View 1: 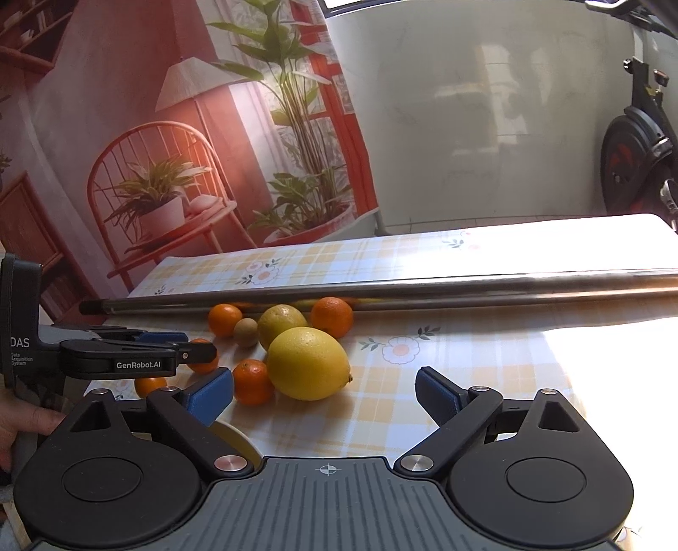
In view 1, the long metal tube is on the right.
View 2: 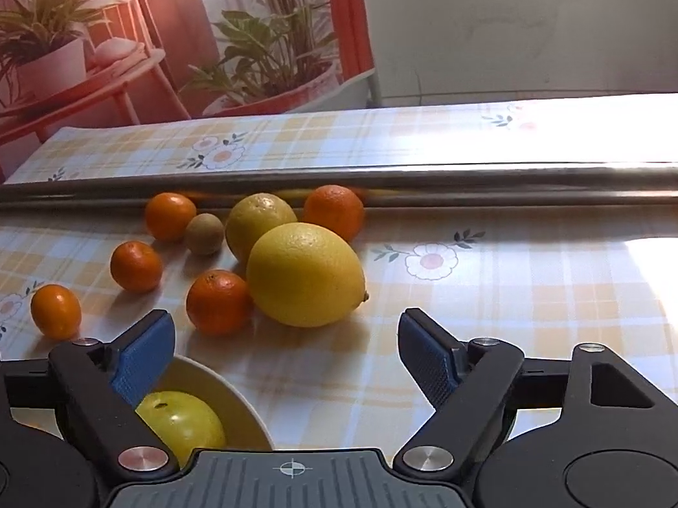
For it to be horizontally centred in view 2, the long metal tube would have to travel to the left.
